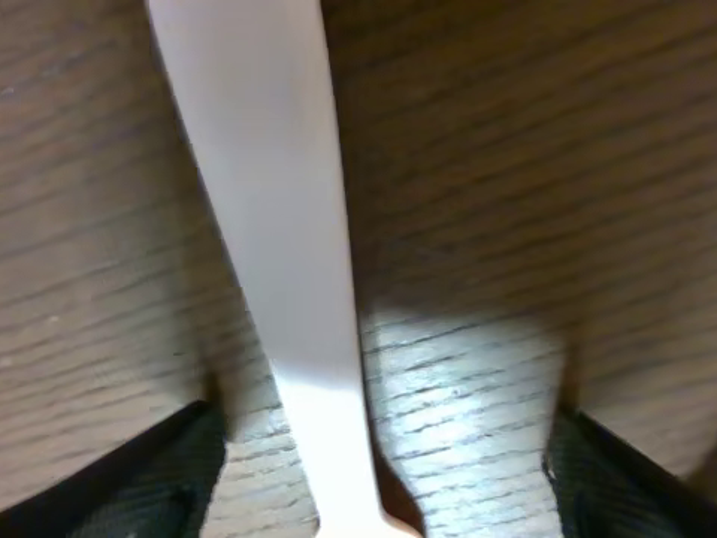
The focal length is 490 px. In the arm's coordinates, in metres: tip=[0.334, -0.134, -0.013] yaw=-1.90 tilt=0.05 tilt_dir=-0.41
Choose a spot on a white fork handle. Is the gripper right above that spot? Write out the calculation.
White fork handle: at (269, 224)
Spot straight below the gripper: (383, 436)
Offset right in the image: about -0.018 m
Offset up in the image: about 0.046 m
Image right, in the arm's axes = (cos(yaw), sin(yaw)) = (cos(-1.90), sin(-1.90)) = (-0.323, -0.946)
Image up, in the arm's axes = (-sin(yaw), cos(yaw)) = (0.946, -0.323)
Move = offset right * image right + offset up * image up = -0.018 * (-0.323, -0.946) + 0.046 * (0.946, -0.323) = (0.049, 0.002) m
Target = tip + move = (0.334, -0.134) + (0.049, 0.002) = (0.383, -0.132) m
Length of the move = sqrt(0.049^2 + 0.002^2) = 0.049 m
Lined up (within 0.02 m)? 0.049 >= 0.02, so no
